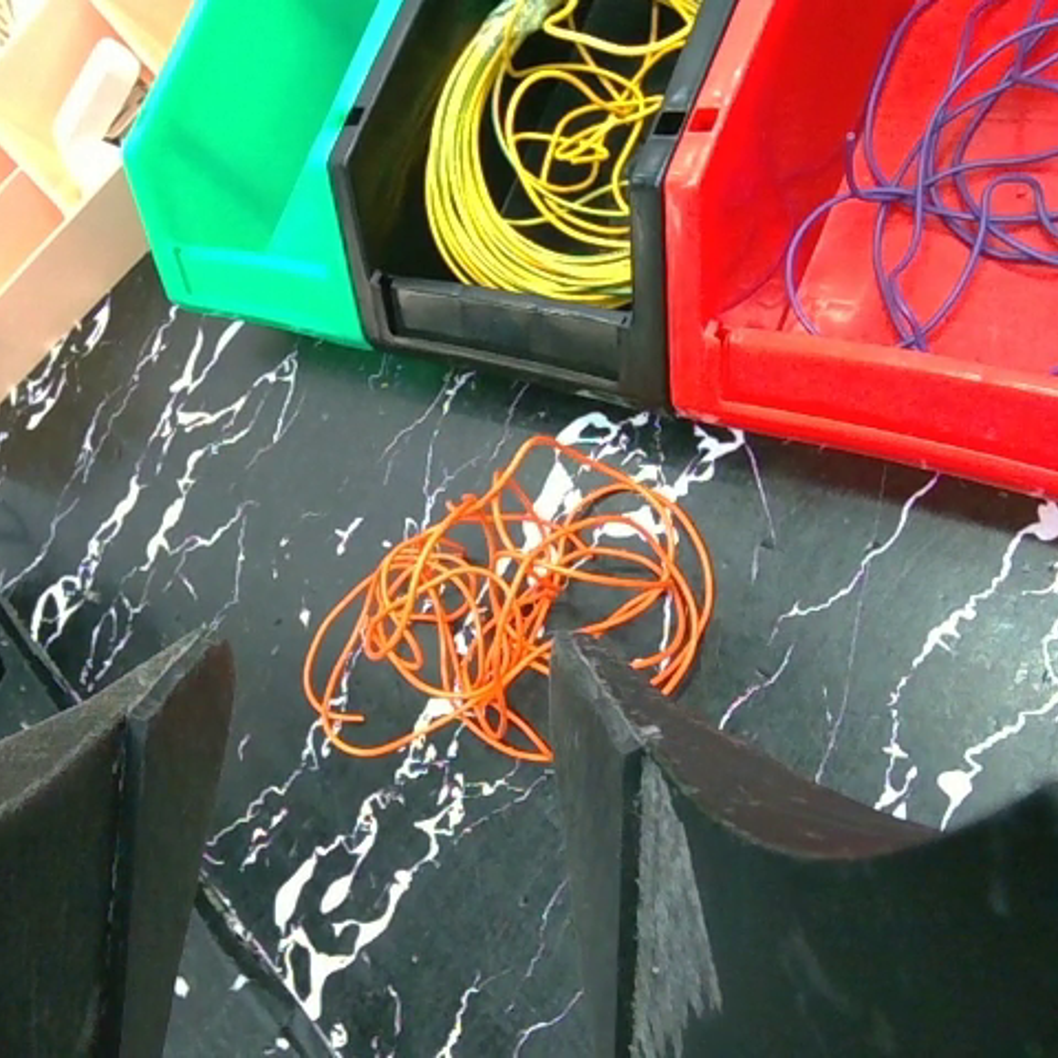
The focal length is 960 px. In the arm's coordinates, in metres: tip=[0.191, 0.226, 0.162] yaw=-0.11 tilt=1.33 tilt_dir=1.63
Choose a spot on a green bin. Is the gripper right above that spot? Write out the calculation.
Green bin: pixel (258, 133)
Going straight down, the gripper lands at: (698, 777)
Offset right in the image: about -0.144 m
Offset up in the image: about 0.280 m
Image right, in the arm's axes = (cos(yaw), sin(yaw)) = (cos(-0.11), sin(-0.11)) = (0.994, -0.110)
Image up, in the arm's axes = (-sin(yaw), cos(yaw)) = (0.110, 0.994)
Move = offset right * image right + offset up * image up = -0.144 * (0.994, -0.110) + 0.280 * (0.110, 0.994) = (-0.112, 0.294) m
Target = tip + move = (0.191, 0.226) + (-0.112, 0.294) = (0.079, 0.520) m
Distance to move = sqrt((-0.112)^2 + 0.294^2) = 0.315 m
Lined up (within 0.02 m)? 0.315 >= 0.02, so no
